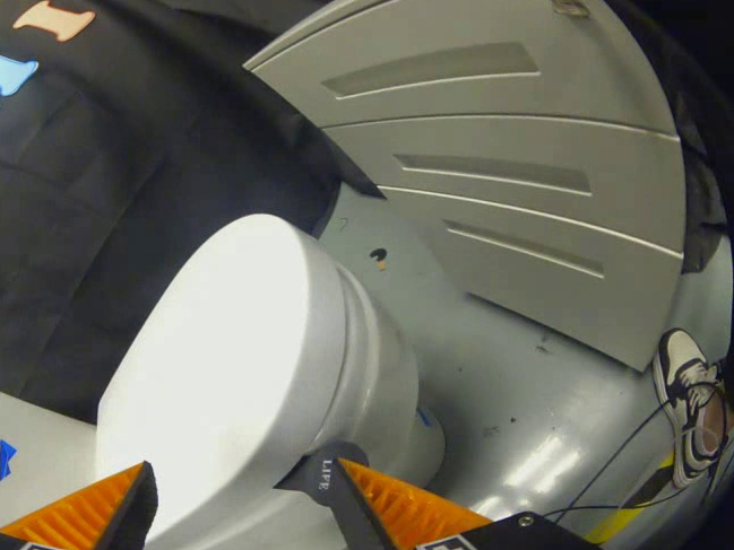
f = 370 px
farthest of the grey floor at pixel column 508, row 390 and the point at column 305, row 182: the point at column 305, row 182
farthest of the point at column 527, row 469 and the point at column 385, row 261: the point at column 385, row 261
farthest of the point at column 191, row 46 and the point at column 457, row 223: the point at column 191, row 46
